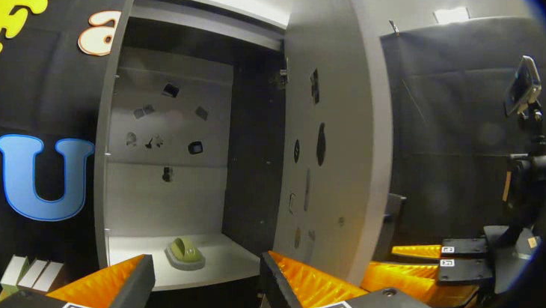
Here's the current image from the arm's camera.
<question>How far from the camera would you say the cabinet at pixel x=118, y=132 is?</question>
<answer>0.539 m</answer>
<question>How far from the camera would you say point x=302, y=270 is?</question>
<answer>0.127 m</answer>
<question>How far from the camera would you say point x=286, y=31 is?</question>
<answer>0.517 m</answer>
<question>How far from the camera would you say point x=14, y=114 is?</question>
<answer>0.363 m</answer>
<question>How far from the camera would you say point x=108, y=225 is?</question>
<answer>0.521 m</answer>
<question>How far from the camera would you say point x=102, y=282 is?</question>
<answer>0.086 m</answer>
